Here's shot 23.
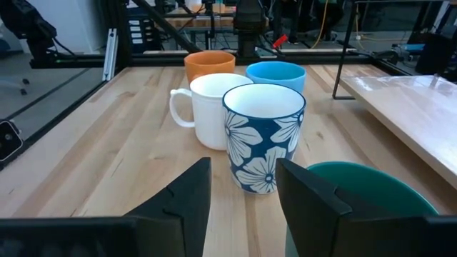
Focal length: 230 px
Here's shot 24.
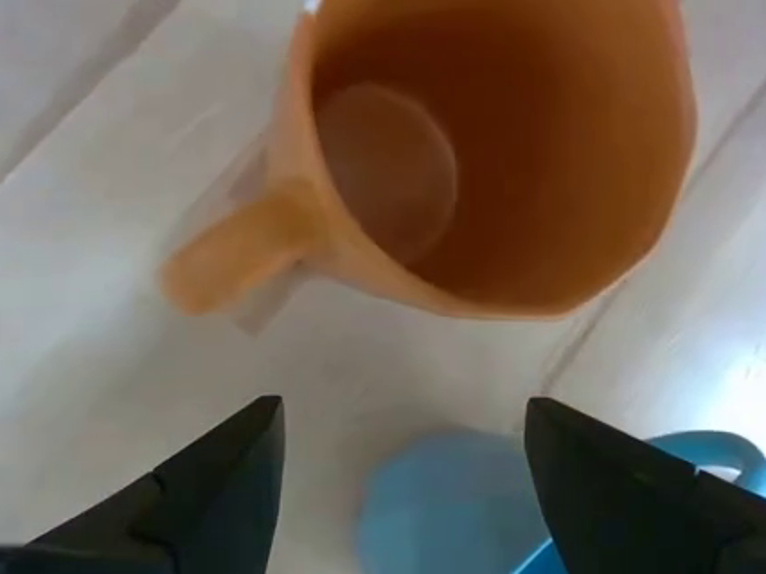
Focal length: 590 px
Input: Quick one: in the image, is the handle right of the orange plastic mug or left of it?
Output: Left
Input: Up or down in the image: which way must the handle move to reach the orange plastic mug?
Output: Up
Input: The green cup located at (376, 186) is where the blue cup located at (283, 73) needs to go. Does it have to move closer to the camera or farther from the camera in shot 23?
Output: Closer
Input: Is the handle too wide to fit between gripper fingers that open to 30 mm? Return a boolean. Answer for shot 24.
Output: False
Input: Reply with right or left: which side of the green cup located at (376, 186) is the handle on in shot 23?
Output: Left
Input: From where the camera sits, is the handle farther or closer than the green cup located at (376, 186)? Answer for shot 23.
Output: Farther
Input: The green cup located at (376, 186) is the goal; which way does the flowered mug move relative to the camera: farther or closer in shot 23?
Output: Closer
